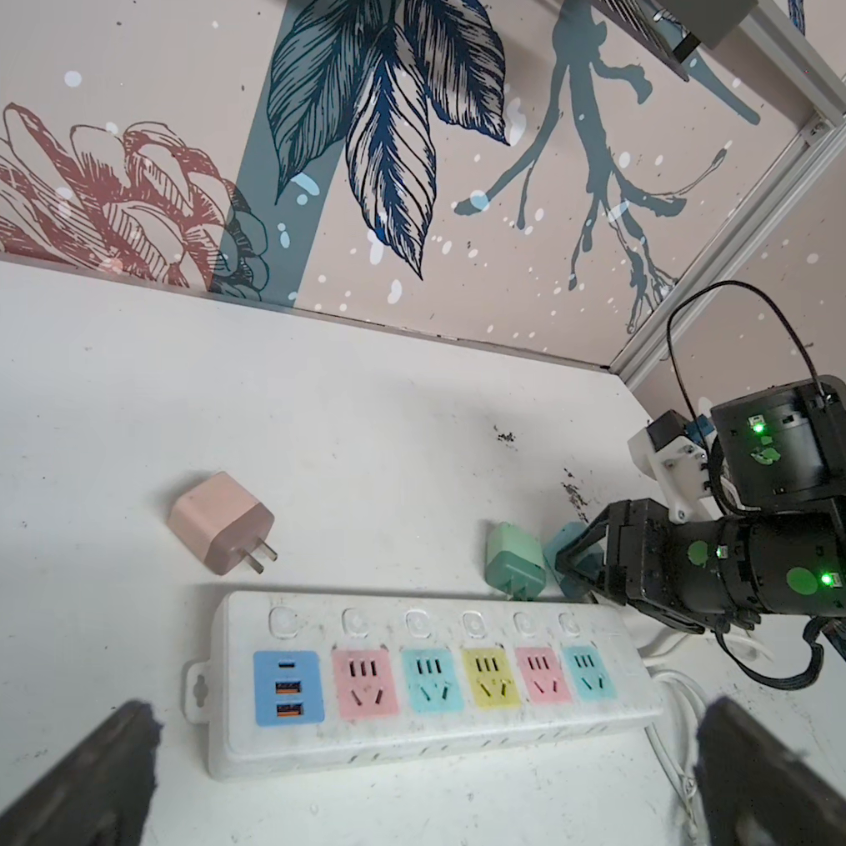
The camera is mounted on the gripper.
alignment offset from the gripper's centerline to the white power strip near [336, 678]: Left 43mm, then down 161mm.
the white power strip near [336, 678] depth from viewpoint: 291mm.
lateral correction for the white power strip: Left.
